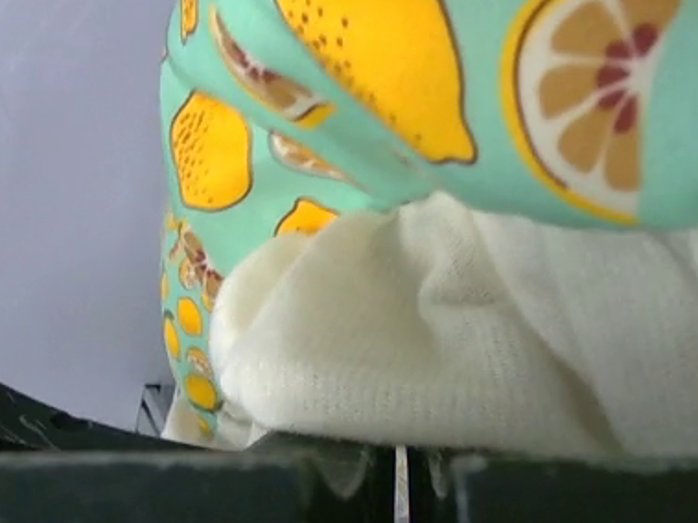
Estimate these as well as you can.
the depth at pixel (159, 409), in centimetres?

The camera is 63.1 cm from pixel (159, 409).

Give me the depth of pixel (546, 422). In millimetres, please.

Close to 90 mm.

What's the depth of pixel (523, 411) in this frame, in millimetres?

91 mm or so.

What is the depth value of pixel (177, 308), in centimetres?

39.0 cm from the camera.

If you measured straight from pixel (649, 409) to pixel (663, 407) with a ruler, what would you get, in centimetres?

Estimated: 0.2 cm.

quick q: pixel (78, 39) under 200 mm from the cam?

nope

